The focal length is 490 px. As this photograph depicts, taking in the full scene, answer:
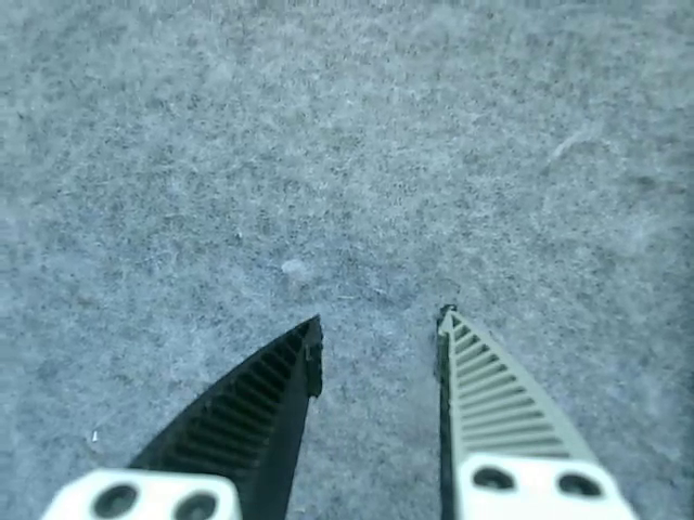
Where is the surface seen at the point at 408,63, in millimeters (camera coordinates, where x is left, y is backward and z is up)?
(-18, -143, 58)

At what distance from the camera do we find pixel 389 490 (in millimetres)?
143

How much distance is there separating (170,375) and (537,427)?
10.7cm

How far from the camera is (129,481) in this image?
0.074 m

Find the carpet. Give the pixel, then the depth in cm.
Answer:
(325,130), 14.4 cm

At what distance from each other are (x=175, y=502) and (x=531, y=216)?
0.373ft

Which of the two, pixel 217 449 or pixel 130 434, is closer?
pixel 217 449

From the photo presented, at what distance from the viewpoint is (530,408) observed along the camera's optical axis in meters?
0.091

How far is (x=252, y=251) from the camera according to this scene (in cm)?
14.6

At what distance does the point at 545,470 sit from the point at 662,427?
8.4cm

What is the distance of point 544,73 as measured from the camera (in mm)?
139

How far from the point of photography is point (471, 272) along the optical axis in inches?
5.54

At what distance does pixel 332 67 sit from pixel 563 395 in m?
0.115

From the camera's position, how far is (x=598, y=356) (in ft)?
0.449

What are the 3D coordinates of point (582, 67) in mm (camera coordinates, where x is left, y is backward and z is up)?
(-66, -138, 54)

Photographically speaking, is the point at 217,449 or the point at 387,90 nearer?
the point at 217,449

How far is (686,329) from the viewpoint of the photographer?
0.442 ft
